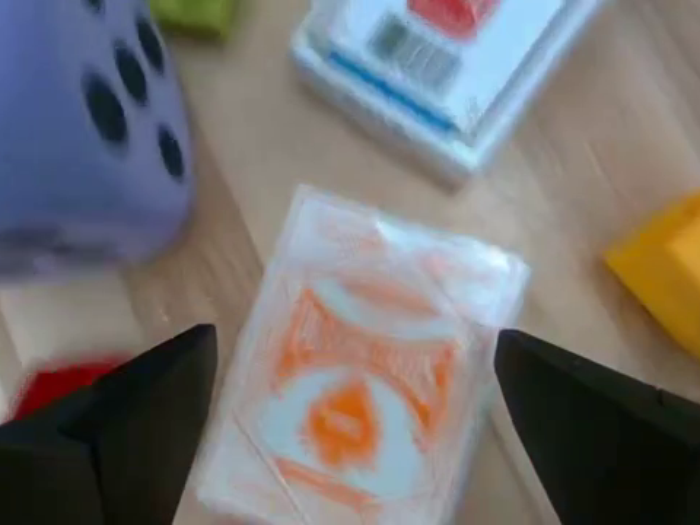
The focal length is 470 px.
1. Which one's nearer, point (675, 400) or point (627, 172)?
Point (675, 400)
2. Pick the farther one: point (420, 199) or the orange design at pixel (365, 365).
Point (420, 199)
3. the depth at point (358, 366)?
12.9 centimeters
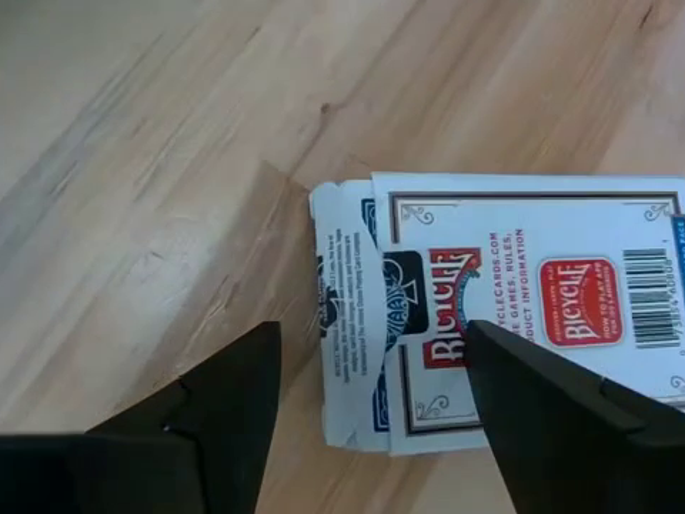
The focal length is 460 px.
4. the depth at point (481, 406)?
9.8 centimeters
